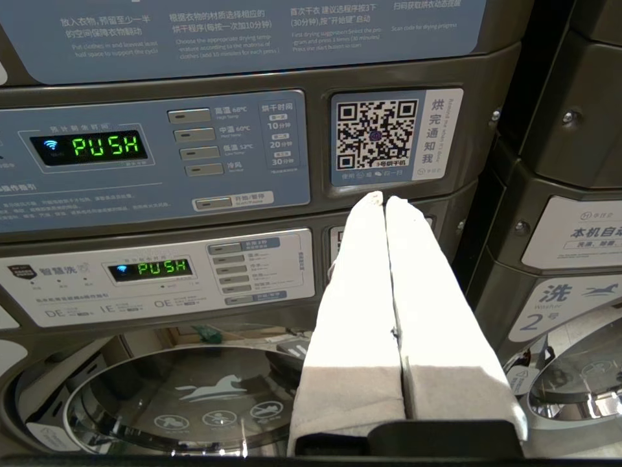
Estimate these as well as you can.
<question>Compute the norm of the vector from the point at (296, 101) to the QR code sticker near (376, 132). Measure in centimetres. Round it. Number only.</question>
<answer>7</answer>
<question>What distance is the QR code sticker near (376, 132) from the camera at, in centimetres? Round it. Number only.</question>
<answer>33</answer>
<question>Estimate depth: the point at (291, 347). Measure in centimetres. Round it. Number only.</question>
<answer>57</answer>
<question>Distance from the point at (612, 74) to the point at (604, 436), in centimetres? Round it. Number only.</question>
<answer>109</answer>
